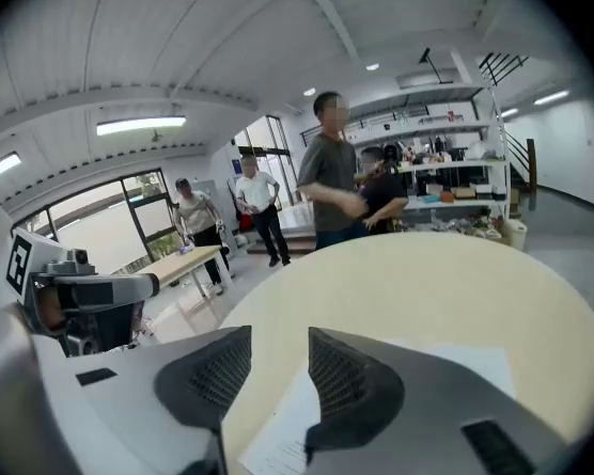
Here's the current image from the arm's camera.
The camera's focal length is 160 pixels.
Relative to the camera, pixel <267, 367> sits at a depth of 25 cm.
Comparing pixel <170, 144> with pixel <209, 154>, the nearer to the camera is pixel <170, 144>.
The distance from the camera to pixel <239, 318> comes out to 40 cm.
The distance from the camera to pixel <368, 260> is 54 cm.
A string stretched from pixel <170, 144> to pixel <368, 260> would measure 415 cm.
